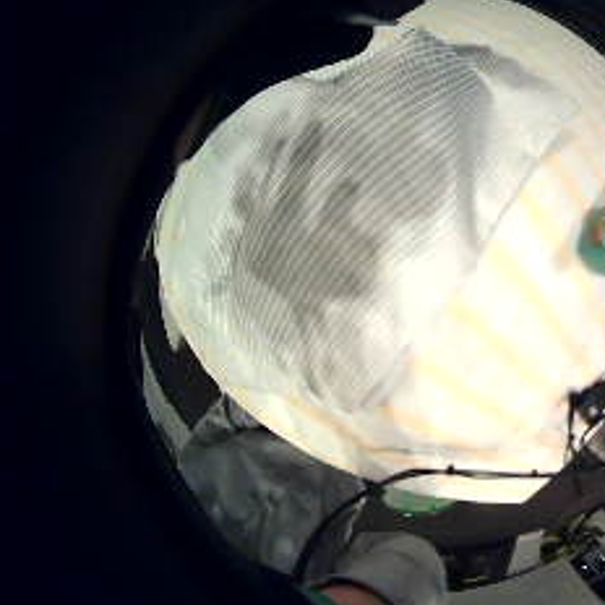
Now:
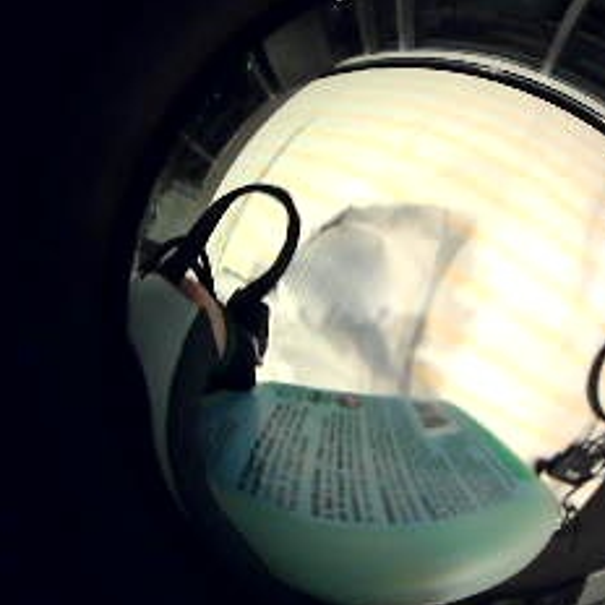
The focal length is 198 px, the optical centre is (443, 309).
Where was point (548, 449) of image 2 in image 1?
[580, 381]
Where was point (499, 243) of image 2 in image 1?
[593, 161]
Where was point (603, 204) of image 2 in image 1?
out of view
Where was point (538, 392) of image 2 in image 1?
[594, 315]
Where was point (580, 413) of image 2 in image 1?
out of view
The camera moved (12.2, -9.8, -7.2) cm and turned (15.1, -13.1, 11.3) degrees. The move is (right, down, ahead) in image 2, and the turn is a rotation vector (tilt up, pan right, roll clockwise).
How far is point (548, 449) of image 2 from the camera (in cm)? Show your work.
Same point in image 1: (580, 381)
Lens distortion: too large to triangulate
Depth by eye ~ 23.7 cm
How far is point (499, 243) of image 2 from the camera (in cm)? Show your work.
Same point in image 1: (593, 161)
Lens distortion: too large to triangulate
Depth by eye ~ 24.6 cm
